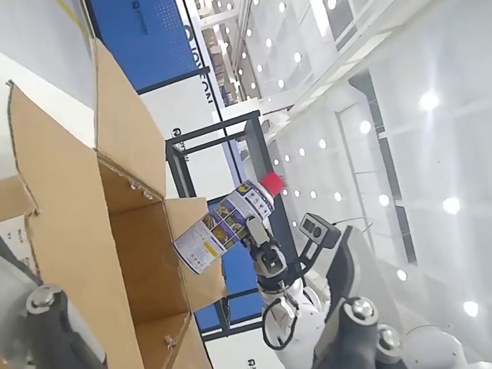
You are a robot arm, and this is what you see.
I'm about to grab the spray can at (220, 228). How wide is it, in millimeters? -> 65
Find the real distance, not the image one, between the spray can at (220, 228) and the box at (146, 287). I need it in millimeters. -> 224
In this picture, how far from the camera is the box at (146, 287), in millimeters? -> 549
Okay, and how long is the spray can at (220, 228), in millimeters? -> 193
